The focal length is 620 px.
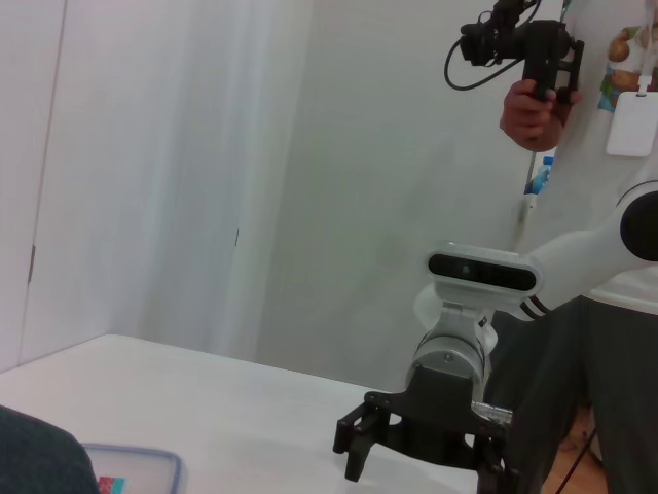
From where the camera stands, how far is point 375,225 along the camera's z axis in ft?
5.347

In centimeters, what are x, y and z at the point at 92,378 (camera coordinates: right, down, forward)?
(-27.4, 15.3, 75.0)

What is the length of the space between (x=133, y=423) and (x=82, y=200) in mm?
284

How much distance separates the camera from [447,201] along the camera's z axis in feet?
5.263

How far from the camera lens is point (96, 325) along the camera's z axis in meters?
0.866

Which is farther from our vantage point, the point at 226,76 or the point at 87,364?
the point at 226,76

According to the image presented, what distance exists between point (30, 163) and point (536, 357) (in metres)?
0.854

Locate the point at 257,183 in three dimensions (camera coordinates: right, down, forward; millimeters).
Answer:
(-147, -150, 1417)

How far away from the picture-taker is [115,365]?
0.801 m

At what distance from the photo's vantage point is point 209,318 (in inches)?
50.81

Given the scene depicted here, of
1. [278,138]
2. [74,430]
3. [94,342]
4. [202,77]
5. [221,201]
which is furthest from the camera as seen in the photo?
[278,138]

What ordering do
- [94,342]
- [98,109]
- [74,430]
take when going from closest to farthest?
[74,430] < [98,109] < [94,342]

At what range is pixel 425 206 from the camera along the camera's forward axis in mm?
1611

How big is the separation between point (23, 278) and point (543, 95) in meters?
0.638

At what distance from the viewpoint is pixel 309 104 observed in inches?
63.48

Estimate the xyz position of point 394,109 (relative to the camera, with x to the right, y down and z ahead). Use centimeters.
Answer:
(18.2, -35.6, 159.3)

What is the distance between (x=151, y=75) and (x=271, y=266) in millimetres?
861

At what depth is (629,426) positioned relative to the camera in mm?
969

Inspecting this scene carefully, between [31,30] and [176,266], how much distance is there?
20.31 inches

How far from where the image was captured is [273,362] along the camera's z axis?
1705 millimetres

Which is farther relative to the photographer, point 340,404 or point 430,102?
point 430,102

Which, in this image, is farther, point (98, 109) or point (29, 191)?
point (98, 109)

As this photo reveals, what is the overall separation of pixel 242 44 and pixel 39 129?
573 millimetres
